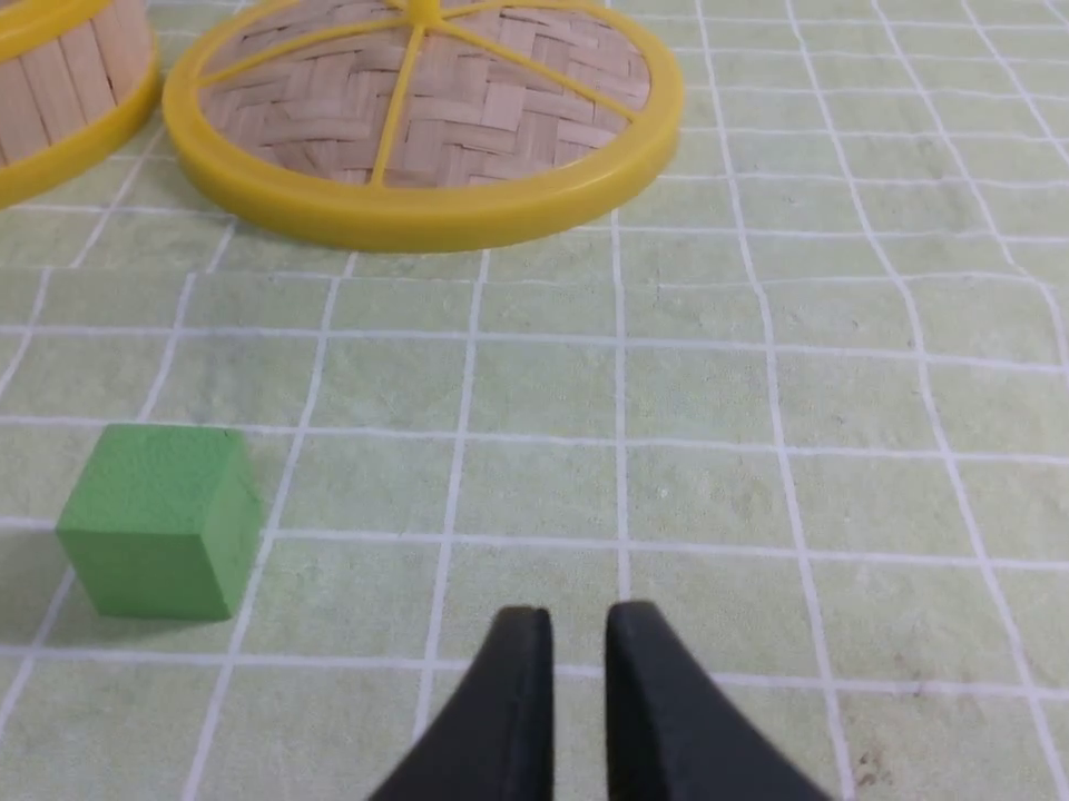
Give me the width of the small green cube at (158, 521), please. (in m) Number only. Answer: 0.052
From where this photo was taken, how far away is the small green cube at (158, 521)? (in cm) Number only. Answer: 23.4
